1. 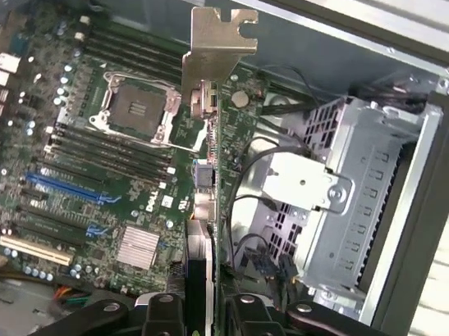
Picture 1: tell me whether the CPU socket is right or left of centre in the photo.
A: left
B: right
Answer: A
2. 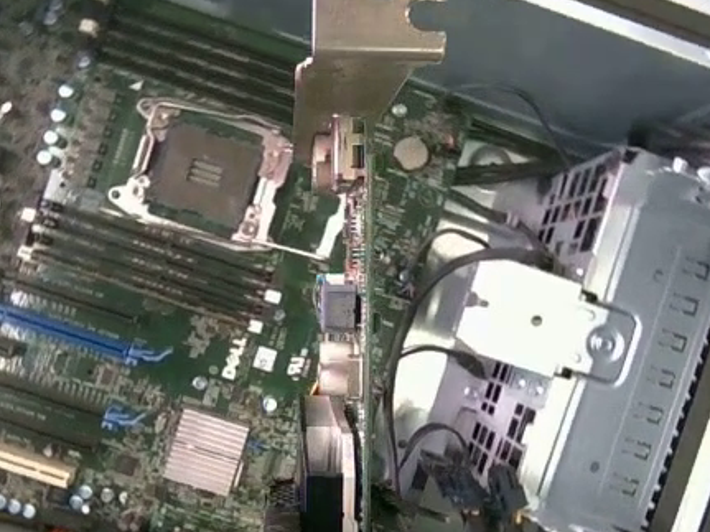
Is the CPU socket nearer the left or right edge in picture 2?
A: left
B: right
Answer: A
